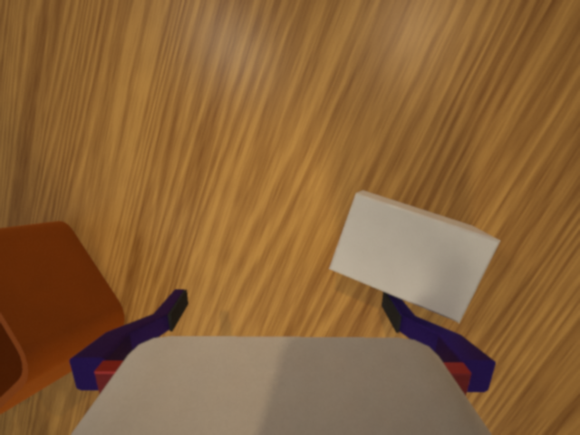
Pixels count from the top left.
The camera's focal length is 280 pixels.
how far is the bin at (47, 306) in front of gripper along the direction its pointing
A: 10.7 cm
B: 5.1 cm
B
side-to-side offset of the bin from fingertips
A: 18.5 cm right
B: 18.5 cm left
B
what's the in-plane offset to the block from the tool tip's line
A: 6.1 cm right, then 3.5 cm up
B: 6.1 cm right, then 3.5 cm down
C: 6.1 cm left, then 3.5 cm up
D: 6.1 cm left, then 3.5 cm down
A
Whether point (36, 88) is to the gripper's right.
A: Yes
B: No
B
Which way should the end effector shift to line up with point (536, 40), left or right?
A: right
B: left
A
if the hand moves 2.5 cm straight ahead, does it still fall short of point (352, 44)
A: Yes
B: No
A
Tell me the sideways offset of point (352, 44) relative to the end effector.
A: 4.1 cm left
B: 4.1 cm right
B
